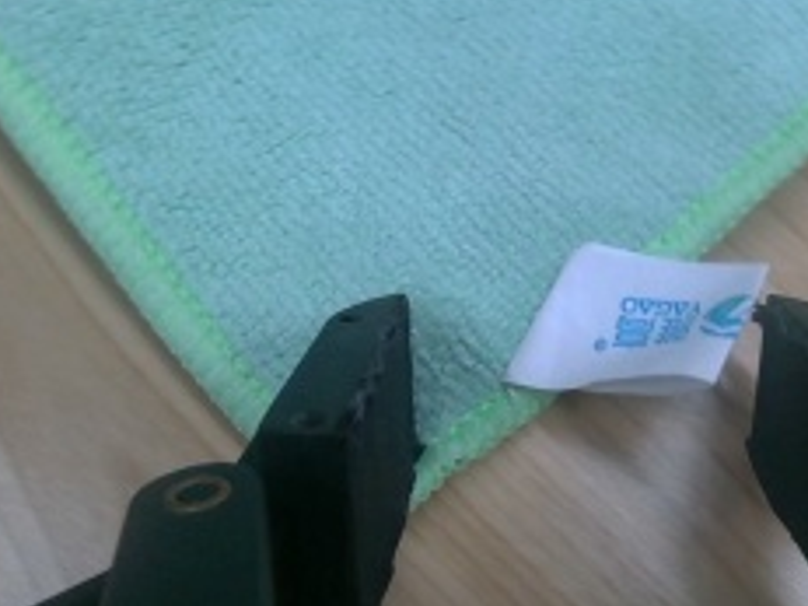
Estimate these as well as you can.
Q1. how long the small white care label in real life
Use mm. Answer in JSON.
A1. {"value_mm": 24}

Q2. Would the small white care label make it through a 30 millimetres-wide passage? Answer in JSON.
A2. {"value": true}

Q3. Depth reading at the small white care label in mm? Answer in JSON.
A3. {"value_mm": 92}

